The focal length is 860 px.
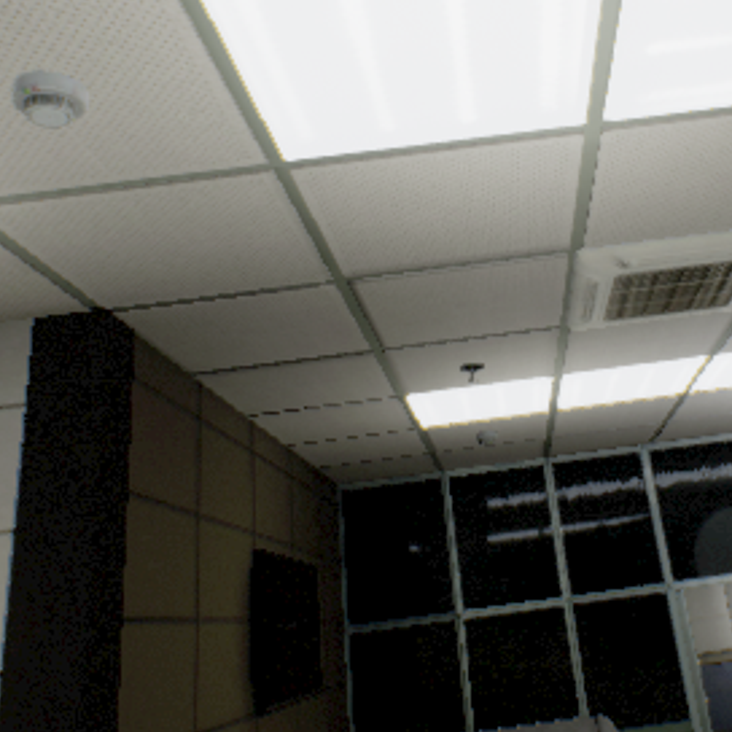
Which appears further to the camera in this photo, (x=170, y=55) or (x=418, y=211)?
(x=418, y=211)

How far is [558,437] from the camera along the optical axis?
735 centimetres

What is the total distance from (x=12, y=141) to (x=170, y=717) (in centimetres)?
273

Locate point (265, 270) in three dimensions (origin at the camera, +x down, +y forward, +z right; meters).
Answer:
(-0.40, 3.50, -0.38)

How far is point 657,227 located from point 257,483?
11.1 feet

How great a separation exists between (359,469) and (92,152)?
5.54 metres

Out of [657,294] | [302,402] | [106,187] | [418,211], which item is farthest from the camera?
[302,402]

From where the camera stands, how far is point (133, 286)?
3.57 metres

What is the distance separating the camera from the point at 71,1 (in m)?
1.97

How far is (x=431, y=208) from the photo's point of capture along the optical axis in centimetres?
306

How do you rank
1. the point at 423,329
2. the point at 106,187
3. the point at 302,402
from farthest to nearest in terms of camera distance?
1. the point at 302,402
2. the point at 423,329
3. the point at 106,187

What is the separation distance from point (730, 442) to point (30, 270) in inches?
264

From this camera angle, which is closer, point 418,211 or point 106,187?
point 106,187

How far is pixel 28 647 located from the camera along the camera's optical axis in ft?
11.4

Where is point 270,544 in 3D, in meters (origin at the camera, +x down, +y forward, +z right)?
(1.13, 6.06, -0.57)

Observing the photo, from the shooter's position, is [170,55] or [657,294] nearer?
[170,55]

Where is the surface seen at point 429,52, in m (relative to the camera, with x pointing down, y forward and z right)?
(-0.83, 2.18, 0.17)

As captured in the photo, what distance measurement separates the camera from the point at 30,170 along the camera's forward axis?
2.68 metres

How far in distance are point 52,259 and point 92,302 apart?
472 millimetres

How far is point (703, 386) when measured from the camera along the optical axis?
238 inches

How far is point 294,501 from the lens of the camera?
683cm

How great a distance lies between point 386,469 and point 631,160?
18.0 ft

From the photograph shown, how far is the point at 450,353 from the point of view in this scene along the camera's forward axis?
15.7 ft
